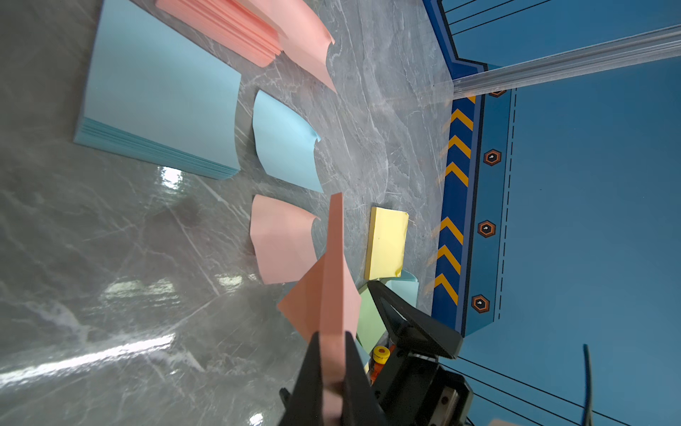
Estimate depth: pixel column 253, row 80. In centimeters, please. Roughly 19.8 centimetres.
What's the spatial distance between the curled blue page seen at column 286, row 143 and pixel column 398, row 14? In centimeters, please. It comes to 34.0 centimetres.
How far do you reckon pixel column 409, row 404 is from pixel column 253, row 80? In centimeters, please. I'd say 27.6 centimetres.
